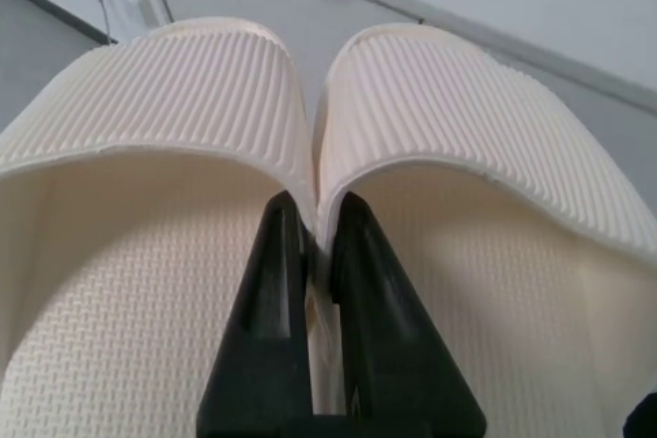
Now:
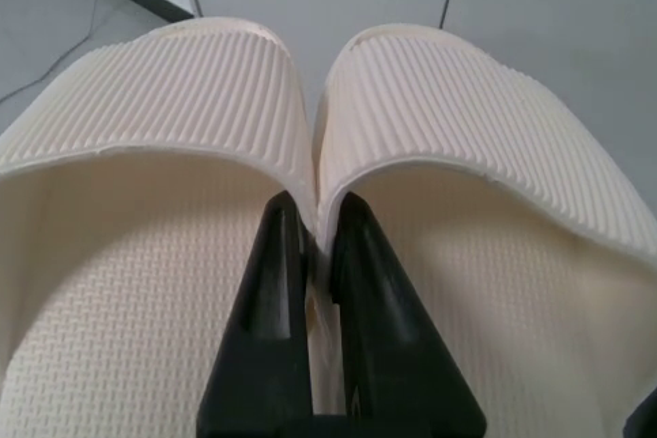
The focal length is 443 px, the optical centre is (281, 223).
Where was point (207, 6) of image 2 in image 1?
hidden
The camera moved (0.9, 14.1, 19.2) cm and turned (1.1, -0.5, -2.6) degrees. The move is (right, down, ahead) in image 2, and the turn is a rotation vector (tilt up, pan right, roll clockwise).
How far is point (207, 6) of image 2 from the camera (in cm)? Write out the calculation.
In image 1: hidden, so can't triangulate
Depth ≈ 47.0 cm
